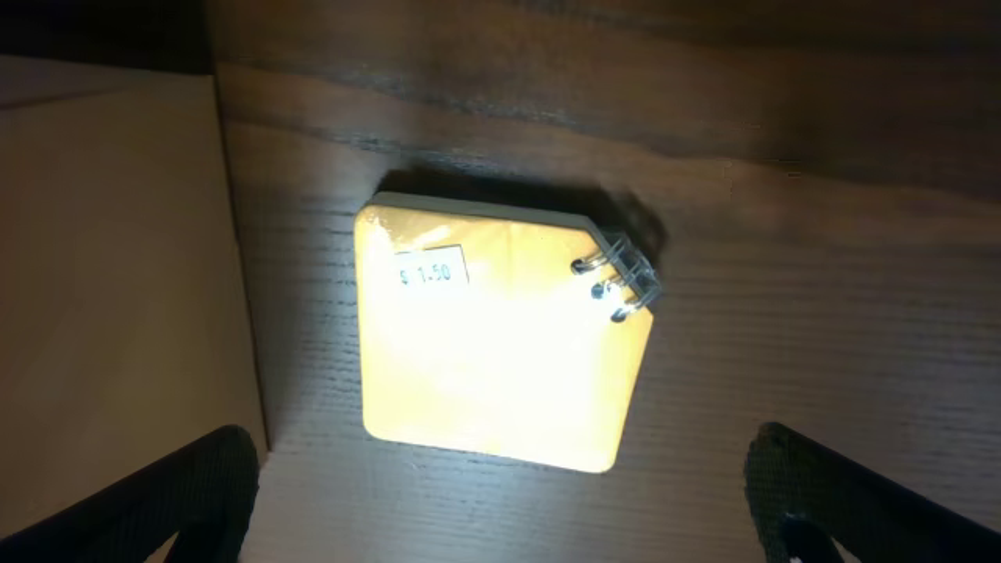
The depth of the tan spiral notepad is 13.9 cm.
The tan spiral notepad measures 7.9 cm across.
